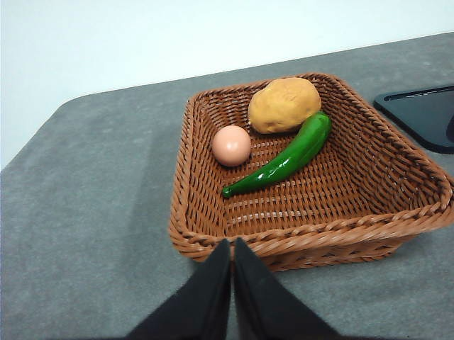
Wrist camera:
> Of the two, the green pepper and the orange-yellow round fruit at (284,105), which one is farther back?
The orange-yellow round fruit.
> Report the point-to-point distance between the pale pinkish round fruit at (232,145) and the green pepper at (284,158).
2.3 inches.
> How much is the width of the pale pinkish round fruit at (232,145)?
1.7 inches.
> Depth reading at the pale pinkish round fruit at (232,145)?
13.4 inches.
